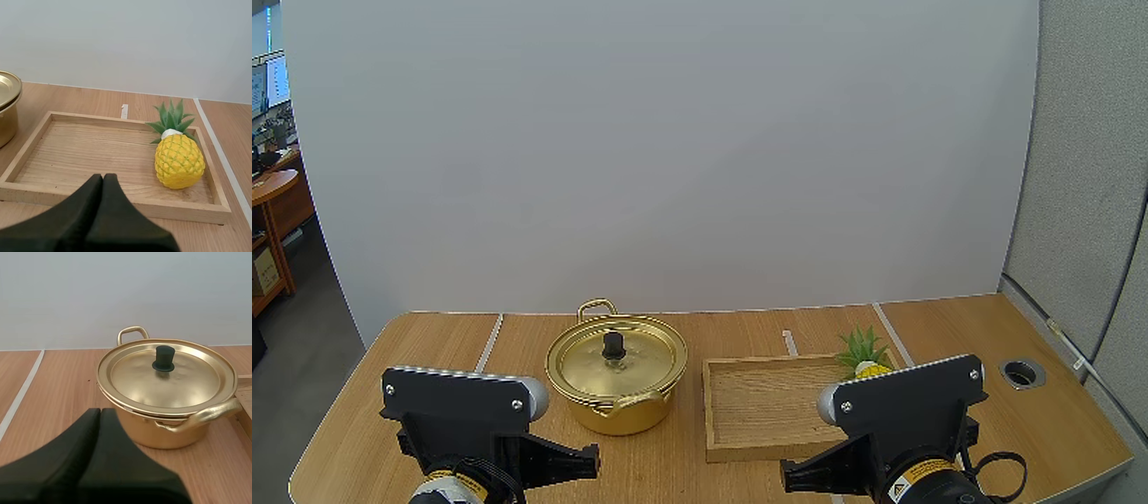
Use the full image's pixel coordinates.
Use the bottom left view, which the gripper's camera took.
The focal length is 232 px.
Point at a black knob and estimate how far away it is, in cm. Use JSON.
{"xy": [164, 358], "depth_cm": 27.0}
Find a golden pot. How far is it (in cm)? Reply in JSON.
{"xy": [168, 397], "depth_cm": 24.3}
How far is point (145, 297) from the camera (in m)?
0.442
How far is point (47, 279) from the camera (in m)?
0.417
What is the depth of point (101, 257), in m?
0.403
